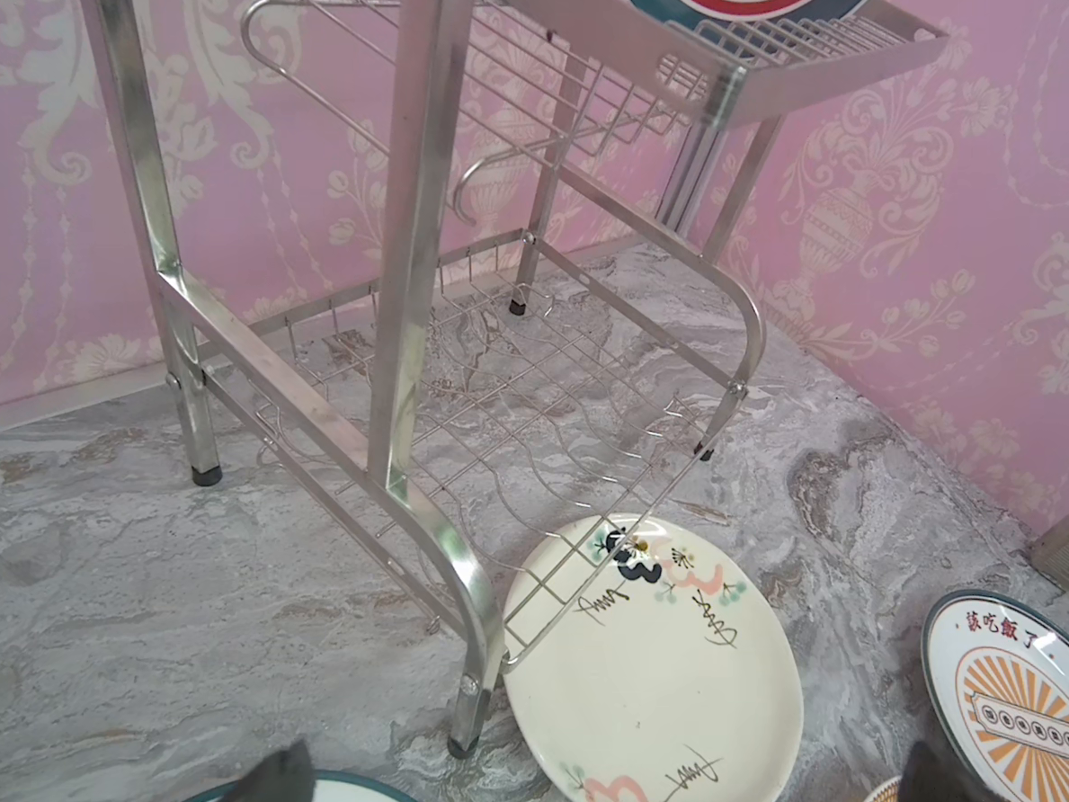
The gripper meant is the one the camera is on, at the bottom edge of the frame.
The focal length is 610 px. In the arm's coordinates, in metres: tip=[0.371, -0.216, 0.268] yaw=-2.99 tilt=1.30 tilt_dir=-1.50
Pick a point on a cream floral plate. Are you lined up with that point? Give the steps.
Cream floral plate: pixel (656, 700)
Where the gripper would land if it went straight down: below the picture
Gap right in the picture ≈ 0.118 m
Gap up in the picture ≈ 0.140 m
Picture right, in the arm's axes = (cos(yaw), sin(yaw)) = (cos(-2.99), sin(-2.99)) = (-0.989, -0.151)
Picture up, in the arm's axes = (-sin(yaw), cos(yaw)) = (0.151, -0.989)
Move = gap right * picture right + gap up * picture up = 0.118 * (-0.989, -0.151) + 0.140 * (0.151, -0.989) = (-0.096, -0.156) m
Target = tip + move = (0.371, -0.216) + (-0.096, -0.156) = (0.275, -0.372) m
Distance to move = sqrt((-0.096)^2 + (-0.156)^2) = 0.183 m
Lined up (within 0.02 m)? 0.183 >= 0.02, so no
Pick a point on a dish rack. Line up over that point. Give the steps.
Dish rack: pixel (513, 412)
Where the gripper would land if it went straight down: below the picture
Gap right in the picture ≈ 0.002 m
Gap up in the picture ≈ 0.356 m
Picture right, in the arm's axes = (cos(yaw), sin(yaw)) = (cos(-2.99), sin(-2.99)) = (-0.989, -0.151)
Picture up, in the arm's axes = (-sin(yaw), cos(yaw)) = (0.151, -0.989)
Move = gap right * picture right + gap up * picture up = 0.002 * (-0.989, -0.151) + 0.356 * (0.151, -0.989) = (0.052, -0.352) m
Target = tip + move = (0.371, -0.216) + (0.052, -0.352) = (0.423, -0.568) m
Distance to move = sqrt(0.052^2 + (-0.352)^2) = 0.356 m
Lined up before the move (within 0.02 m)? 0.356 >= 0.02, so no
